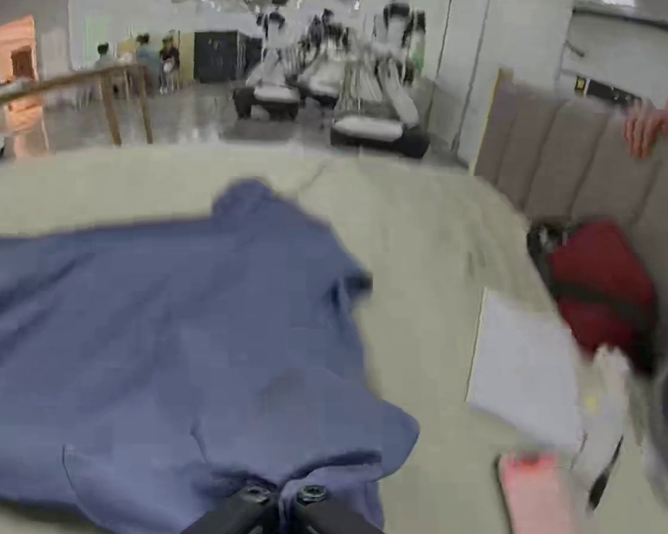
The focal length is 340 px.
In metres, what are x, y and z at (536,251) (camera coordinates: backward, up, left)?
(-0.587, 0.044, -0.387)

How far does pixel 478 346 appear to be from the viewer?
0.374 metres

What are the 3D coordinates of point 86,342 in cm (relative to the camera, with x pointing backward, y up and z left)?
(-25.8, -6.3, 23.4)

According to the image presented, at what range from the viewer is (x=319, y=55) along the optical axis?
13.844 ft

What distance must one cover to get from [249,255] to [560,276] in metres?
0.488

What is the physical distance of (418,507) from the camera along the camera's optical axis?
0.696 ft

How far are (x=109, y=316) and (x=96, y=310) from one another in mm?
22

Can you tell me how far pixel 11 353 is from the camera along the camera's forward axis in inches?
8.91

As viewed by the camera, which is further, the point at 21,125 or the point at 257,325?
the point at 21,125

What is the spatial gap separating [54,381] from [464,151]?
134.87 inches

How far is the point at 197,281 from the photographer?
15.13 inches

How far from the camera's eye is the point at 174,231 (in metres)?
0.471

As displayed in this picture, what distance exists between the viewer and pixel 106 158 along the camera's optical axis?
803 mm

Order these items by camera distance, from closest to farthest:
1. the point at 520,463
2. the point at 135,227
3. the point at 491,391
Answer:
1. the point at 520,463
2. the point at 491,391
3. the point at 135,227

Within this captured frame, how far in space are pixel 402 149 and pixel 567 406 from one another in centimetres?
225.3

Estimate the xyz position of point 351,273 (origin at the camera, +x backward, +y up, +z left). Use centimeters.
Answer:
(-43.4, -0.8, -2.2)

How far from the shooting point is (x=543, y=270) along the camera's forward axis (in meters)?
0.544

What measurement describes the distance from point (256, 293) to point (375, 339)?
0.143 metres

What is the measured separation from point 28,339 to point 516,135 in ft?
3.513

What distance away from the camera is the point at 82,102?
4.947m

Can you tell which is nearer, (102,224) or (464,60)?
(102,224)

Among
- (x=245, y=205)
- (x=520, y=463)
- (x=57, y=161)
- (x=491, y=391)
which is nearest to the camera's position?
(x=520, y=463)

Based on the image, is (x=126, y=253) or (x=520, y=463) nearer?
(x=520, y=463)
